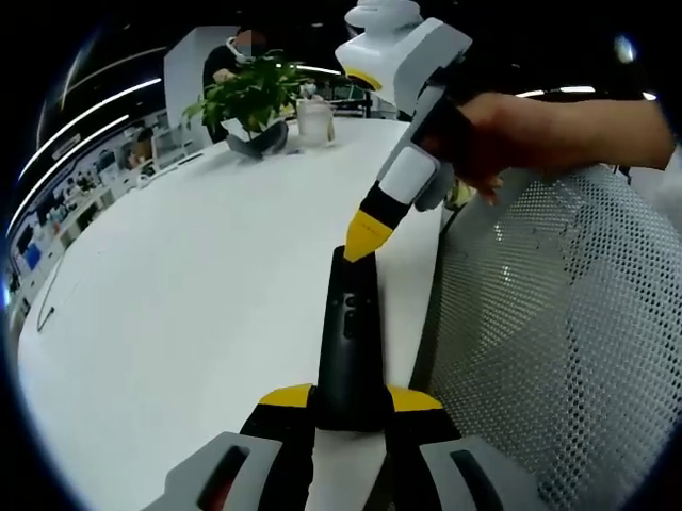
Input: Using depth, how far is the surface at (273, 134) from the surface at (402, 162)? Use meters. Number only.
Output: 0.555
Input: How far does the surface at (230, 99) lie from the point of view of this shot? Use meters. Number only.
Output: 0.391
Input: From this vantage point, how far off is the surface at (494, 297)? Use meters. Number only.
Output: 0.136
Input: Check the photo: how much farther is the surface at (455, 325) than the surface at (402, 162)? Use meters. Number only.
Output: 0.051
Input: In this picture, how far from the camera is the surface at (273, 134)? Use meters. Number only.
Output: 0.495
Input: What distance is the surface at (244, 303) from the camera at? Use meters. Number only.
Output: 0.172
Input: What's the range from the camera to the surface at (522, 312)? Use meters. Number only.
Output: 0.108
